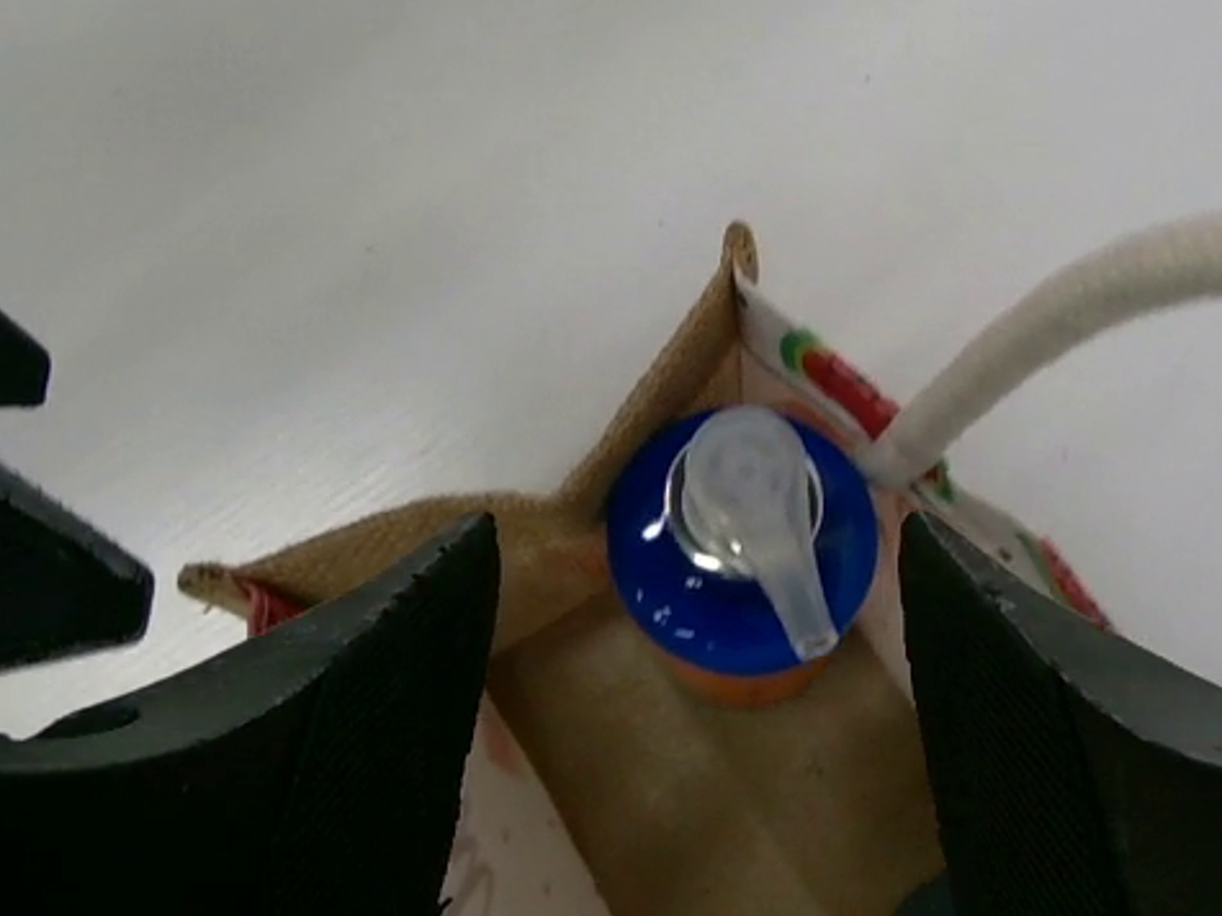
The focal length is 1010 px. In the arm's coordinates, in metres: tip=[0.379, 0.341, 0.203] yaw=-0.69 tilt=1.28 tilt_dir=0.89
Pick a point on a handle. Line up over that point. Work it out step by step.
Handle: pixel (1184, 274)
Where the gripper would land: (704, 600)
Offset right in the image ≈ 0.058 m
Offset up in the image ≈ 0.018 m
Image right, in the arm's axes = (cos(yaw), sin(yaw)) = (cos(-0.69), sin(-0.69)) = (0.771, -0.637)
Image up, in the arm's axes = (-sin(yaw), cos(yaw)) = (0.637, 0.771)
Move = offset right * image right + offset up * image up = 0.058 * (0.771, -0.637) + 0.018 * (0.637, 0.771) = (0.056, -0.023) m
Target = tip + move = (0.379, 0.341) + (0.056, -0.023) = (0.435, 0.318) m
Length of the move = sqrt(0.056^2 + (-0.023)^2) = 0.061 m
Lined up before moving (within 0.02 m)? 0.061 >= 0.02, so no
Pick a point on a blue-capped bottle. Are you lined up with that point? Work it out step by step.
Blue-capped bottle: pixel (747, 544)
Where the gripper would land: (704, 600)
Offset right in the image ≈ 0.008 m
Offset up in the image ≈ 0.001 m
Image right, in the arm's axes = (cos(yaw), sin(yaw)) = (cos(-0.69), sin(-0.69)) = (0.771, -0.637)
Image up, in the arm's axes = (-sin(yaw), cos(yaw)) = (0.637, 0.771)
Move = offset right * image right + offset up * image up = 0.008 * (0.771, -0.637) + 0.001 * (0.637, 0.771) = (0.007, -0.004) m
Target = tip + move = (0.379, 0.341) + (0.007, -0.004) = (0.386, 0.337) m
Length of the move = sqrt(0.007^2 + (-0.004)^2) = 0.008 m
Lined up (within 0.02 m)? 0.008 < 0.02, so yes
